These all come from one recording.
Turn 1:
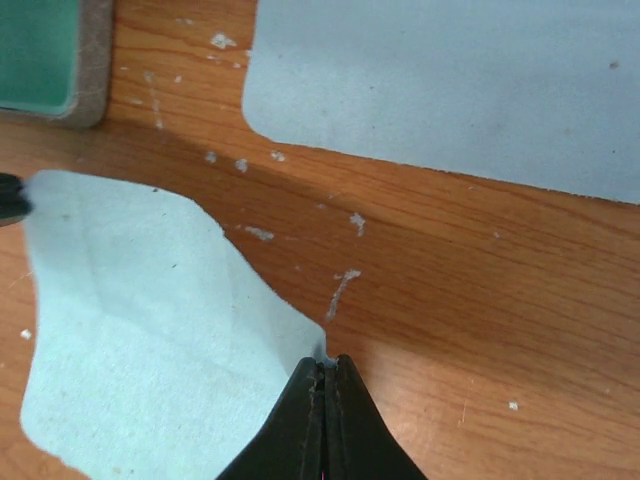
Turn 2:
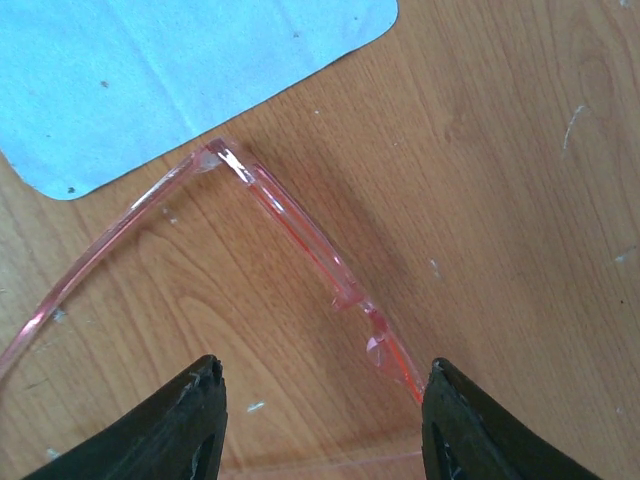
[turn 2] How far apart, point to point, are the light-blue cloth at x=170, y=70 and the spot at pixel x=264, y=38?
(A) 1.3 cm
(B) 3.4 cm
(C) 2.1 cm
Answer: B
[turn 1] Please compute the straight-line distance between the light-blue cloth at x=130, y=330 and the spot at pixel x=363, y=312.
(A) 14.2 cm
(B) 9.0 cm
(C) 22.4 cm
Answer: B
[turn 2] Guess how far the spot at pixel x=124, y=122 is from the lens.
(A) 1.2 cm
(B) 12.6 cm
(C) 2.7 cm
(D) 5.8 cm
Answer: B
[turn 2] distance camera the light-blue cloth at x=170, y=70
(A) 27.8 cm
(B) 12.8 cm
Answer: B
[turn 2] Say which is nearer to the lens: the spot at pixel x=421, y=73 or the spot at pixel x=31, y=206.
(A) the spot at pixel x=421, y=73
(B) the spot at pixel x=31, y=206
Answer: B
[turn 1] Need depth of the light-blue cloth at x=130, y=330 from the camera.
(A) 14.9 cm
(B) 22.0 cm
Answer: A
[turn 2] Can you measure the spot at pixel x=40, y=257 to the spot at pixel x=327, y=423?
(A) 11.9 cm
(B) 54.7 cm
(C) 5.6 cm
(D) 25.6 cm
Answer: A
